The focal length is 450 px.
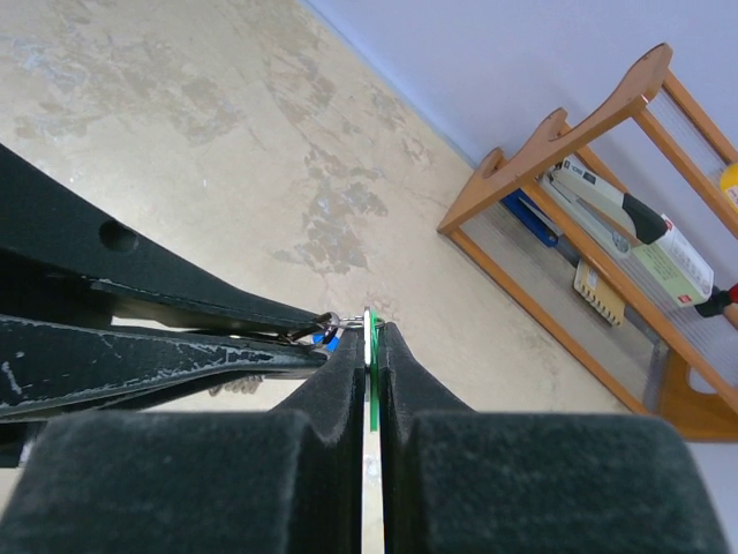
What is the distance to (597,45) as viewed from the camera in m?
0.539

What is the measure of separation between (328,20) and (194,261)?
17.17 inches

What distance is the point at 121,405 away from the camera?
0.119 metres

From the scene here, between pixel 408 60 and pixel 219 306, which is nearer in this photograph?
pixel 219 306

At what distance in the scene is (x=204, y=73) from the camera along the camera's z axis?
0.539 meters

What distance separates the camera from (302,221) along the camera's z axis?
536mm

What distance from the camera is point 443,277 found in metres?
0.606

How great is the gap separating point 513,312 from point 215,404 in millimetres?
417

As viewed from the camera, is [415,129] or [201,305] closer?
[201,305]

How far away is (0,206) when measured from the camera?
8.7 cm

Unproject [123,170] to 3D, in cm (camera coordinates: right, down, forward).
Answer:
(-25.9, -11.5, 45.9)

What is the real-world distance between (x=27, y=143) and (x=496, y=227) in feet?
1.895

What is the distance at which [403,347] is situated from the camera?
118 mm

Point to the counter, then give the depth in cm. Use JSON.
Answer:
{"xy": [173, 139], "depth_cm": 49.4}

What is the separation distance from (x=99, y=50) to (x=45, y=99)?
0.087 m

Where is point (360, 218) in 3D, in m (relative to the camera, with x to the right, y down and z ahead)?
(-0.021, -0.081, 0.575)

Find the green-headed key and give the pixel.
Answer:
(374, 404)

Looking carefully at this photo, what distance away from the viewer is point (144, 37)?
0.518 m

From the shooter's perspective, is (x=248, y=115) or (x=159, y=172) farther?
(x=248, y=115)
